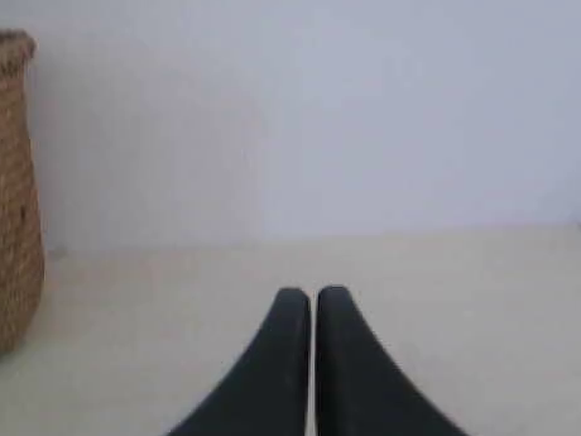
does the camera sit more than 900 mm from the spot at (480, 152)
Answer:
no
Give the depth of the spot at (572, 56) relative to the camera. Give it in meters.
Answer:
0.631 m
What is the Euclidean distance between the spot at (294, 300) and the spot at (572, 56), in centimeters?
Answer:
62.6 cm
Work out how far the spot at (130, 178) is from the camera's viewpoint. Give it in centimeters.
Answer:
66.9 cm
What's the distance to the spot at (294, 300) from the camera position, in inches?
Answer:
4.3 in
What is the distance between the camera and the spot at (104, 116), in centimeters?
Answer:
64.0 cm
